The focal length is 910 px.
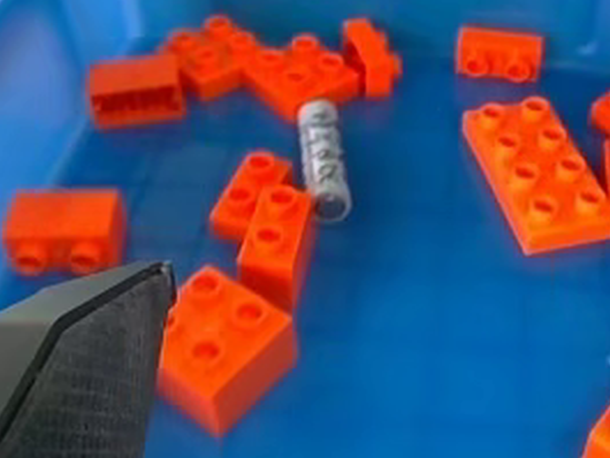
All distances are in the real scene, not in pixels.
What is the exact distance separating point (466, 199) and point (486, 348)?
5.7cm

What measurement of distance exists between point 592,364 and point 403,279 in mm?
57

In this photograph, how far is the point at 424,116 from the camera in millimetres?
306

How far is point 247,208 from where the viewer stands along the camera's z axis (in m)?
0.262

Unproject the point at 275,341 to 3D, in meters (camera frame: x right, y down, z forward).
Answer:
(-0.007, 0.028, 0.224)

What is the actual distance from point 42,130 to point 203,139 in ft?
0.164

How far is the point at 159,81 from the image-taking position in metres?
0.304

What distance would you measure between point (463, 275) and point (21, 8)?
15.2 centimetres

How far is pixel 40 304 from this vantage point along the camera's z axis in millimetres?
83

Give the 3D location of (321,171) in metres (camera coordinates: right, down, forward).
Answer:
(0.005, -0.017, 0.268)

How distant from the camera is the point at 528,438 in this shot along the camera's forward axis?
0.714ft

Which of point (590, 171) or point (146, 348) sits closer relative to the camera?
point (146, 348)

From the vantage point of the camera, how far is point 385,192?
11.04 inches

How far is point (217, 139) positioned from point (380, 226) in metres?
0.068

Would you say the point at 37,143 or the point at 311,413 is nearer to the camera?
the point at 311,413

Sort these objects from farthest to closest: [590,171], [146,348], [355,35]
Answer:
[355,35] > [590,171] > [146,348]

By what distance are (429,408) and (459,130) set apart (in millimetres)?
110

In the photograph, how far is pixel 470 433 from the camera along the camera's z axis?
0.220m

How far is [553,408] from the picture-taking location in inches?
8.79

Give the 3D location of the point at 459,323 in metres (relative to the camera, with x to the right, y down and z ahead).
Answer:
(0.042, 0.026, 0.243)

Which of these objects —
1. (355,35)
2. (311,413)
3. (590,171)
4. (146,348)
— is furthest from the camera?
(355,35)

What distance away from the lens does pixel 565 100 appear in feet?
1.016
